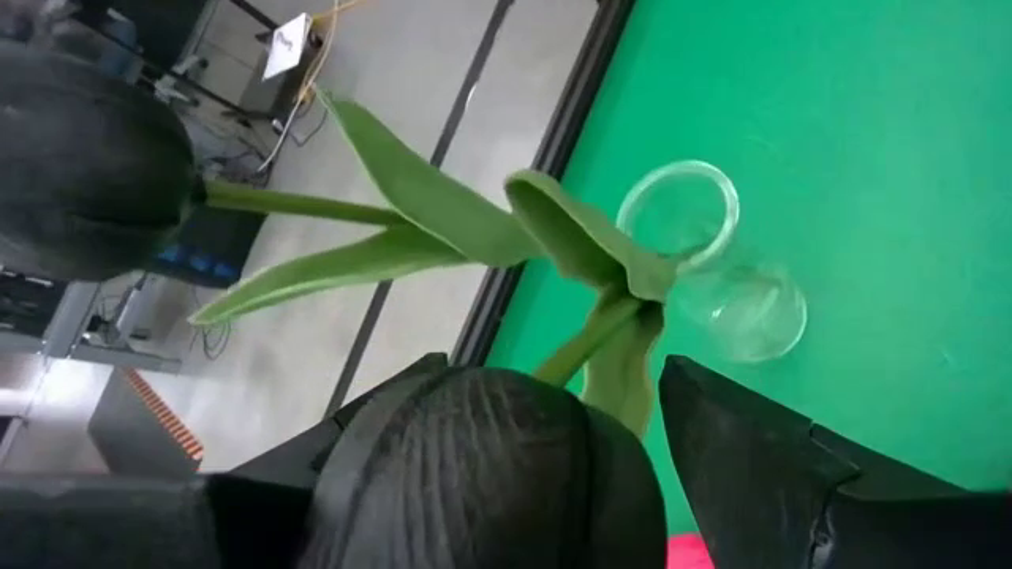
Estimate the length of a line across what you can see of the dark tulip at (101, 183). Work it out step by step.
Physical size ≈ 3.2 cm
Opposite edges: (101, 75), (101, 278)
Apparent size = 278 - 75 = 203 px
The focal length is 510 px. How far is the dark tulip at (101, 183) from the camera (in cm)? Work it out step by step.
Depth = focal length * physical size / apparent size = 510 * 3.2 / 203 = 8.0 cm
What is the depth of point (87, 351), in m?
2.38
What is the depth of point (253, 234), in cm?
253.2
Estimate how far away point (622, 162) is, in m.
0.38
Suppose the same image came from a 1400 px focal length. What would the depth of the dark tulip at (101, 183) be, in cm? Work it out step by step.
Depth = focal length * physical size / apparent size = 1400 * 3.2 / 203 = 22.1 cm
